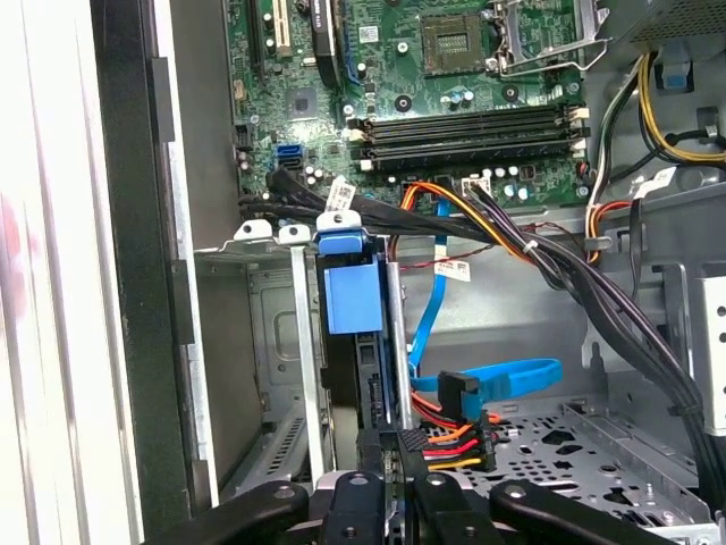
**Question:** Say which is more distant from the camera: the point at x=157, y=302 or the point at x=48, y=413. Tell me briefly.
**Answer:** Farther: the point at x=48, y=413

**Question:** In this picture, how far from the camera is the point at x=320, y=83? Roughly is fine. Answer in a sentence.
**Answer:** That's 0.32 m.

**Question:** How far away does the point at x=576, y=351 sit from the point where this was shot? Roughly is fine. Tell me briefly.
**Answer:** Maybe 0.33 m.

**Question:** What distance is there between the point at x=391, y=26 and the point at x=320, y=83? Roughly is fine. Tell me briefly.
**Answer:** Estimated: 0.06 m.

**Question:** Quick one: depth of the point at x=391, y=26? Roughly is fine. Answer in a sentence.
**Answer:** The camera is 0.32 m from the point at x=391, y=26.

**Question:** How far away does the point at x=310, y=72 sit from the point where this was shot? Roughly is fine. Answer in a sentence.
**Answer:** I'd say 0.32 m.

